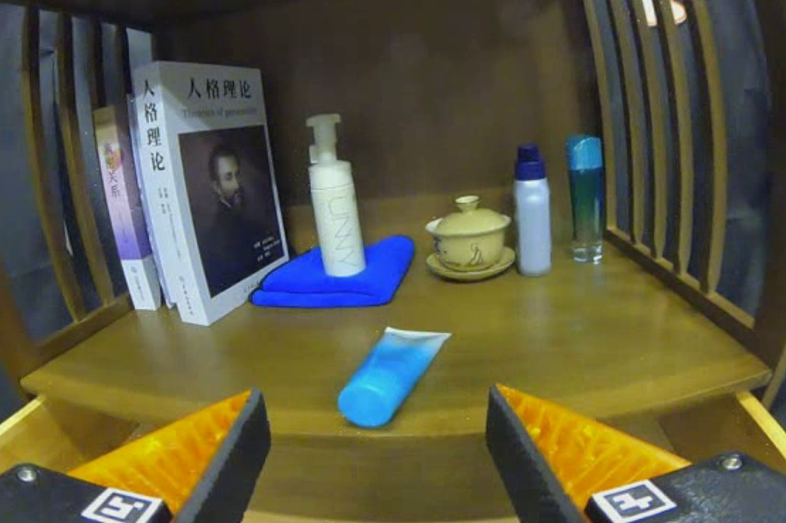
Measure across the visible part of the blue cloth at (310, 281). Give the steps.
Actual span ≈ 15.2 cm
Endpoints: (255, 290), (407, 267)
Span in the image = √((407 − 255)² + (290 − 267)²) = 154 px
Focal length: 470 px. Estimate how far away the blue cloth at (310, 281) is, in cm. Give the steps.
Distance from the camera = focal length × actual span ÷ span in the image = 470 × 15.2 ÷ 154 = 46.4 cm
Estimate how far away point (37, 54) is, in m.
0.336
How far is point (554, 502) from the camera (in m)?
0.074
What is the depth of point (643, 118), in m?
0.384
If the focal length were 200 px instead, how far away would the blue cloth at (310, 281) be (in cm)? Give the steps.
Distance from the camera = focal length × actual span ÷ span in the image = 200 × 15.2 ÷ 154 = 19.7 cm
